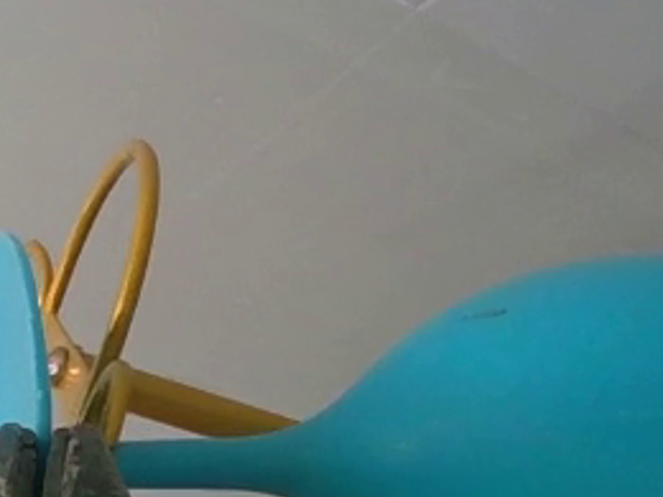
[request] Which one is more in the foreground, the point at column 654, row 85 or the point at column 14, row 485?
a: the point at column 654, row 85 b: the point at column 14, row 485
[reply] b: the point at column 14, row 485
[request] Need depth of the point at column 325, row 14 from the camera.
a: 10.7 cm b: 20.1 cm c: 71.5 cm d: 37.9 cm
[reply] d: 37.9 cm
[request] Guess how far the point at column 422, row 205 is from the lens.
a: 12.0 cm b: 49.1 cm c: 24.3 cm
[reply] b: 49.1 cm
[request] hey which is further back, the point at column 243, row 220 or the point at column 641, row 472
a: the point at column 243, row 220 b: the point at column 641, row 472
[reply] a: the point at column 243, row 220
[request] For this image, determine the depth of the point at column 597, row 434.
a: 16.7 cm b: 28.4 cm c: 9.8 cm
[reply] a: 16.7 cm
